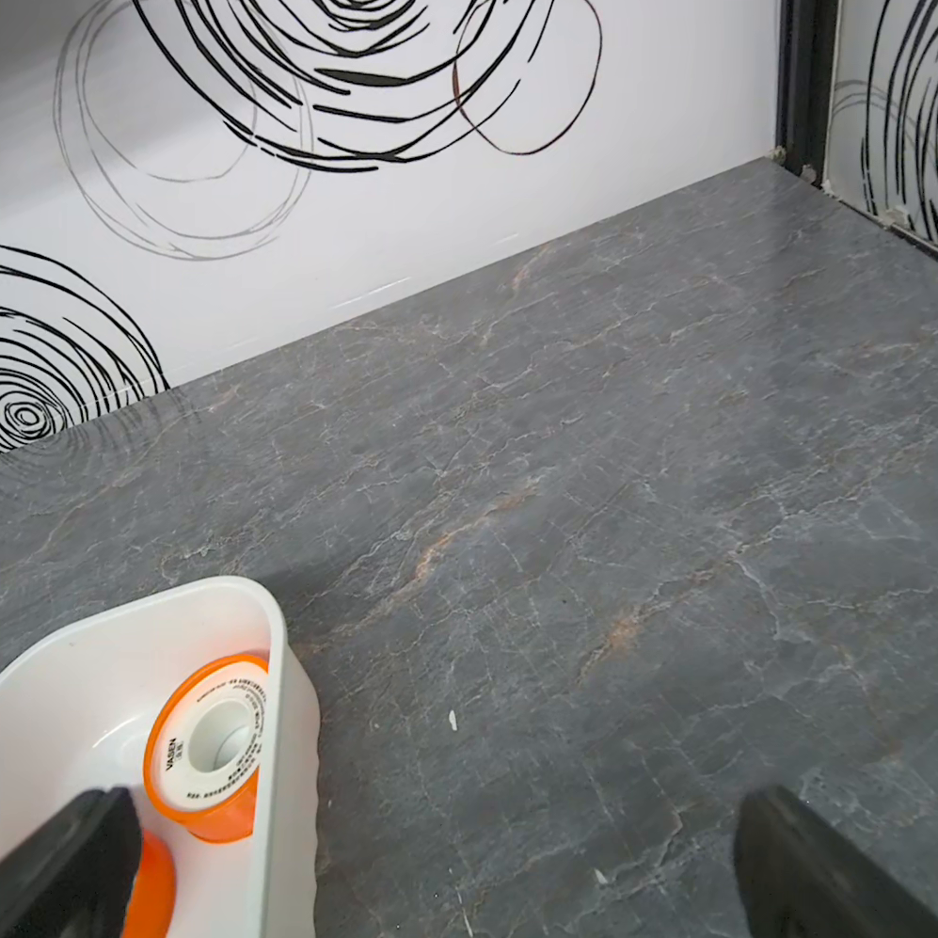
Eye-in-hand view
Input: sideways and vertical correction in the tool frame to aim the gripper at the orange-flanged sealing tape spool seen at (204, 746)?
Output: Shift 10.6 cm left and 14.9 cm down.
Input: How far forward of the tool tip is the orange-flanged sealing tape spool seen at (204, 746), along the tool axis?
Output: About 14.0 cm, forward only.
